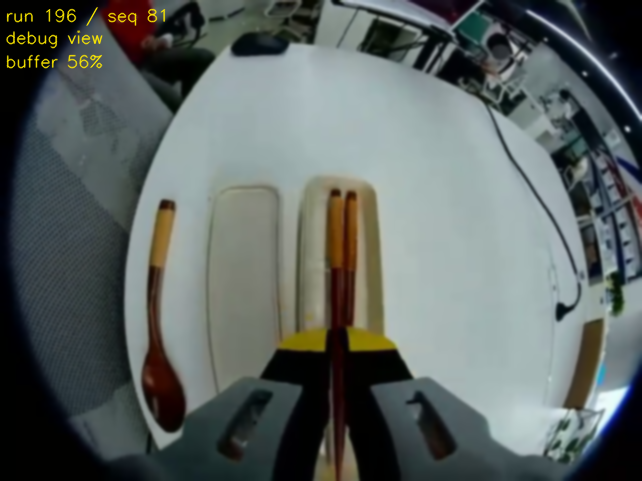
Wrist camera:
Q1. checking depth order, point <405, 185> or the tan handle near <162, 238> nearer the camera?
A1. the tan handle near <162, 238>

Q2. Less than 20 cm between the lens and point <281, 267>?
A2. yes

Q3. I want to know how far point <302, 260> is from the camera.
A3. 15.0 cm

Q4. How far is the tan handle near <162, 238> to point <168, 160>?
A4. 8.5 cm

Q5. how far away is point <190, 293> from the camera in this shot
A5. 12.4 cm

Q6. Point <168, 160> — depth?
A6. 15.2 cm

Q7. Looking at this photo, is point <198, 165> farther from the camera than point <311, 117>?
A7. no

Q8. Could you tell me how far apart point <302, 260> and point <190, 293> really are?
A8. 8.8 cm

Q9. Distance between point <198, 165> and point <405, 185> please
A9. 19.7 cm

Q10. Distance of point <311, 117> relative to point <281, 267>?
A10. 15.9 cm

